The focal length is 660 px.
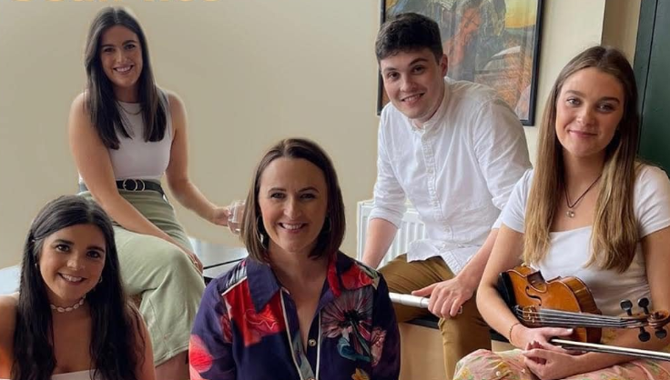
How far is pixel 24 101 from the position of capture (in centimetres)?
326

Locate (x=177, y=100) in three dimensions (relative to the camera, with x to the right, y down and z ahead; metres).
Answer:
(-0.51, -0.29, 2.12)

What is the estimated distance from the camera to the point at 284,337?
3.93 feet

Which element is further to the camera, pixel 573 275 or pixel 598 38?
pixel 598 38

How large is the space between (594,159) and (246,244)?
74 cm

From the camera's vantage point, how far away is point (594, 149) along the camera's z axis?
1.31 m

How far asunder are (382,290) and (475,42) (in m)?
1.46

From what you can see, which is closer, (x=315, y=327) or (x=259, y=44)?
(x=315, y=327)

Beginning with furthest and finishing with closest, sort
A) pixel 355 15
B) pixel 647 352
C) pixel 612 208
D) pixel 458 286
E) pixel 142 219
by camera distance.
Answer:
pixel 355 15 > pixel 142 219 > pixel 458 286 > pixel 612 208 > pixel 647 352

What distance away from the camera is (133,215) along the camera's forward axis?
188cm

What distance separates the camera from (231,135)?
3.32 meters

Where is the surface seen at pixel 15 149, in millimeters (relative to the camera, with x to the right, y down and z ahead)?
(-1597, -203, 3287)

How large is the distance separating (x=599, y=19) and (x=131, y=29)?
1.50 m

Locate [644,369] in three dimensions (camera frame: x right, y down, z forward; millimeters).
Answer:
(567, 330, 1204)

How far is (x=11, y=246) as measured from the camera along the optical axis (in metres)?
3.34

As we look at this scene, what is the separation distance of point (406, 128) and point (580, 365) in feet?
2.79

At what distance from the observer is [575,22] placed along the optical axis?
2.23m

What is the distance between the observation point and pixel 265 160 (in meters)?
1.22

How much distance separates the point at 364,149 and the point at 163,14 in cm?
131

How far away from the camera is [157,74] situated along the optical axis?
338 centimetres

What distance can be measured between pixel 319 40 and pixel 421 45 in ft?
4.46

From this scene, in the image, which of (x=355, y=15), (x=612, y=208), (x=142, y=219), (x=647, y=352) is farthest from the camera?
(x=355, y=15)

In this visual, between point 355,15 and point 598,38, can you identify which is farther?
point 355,15
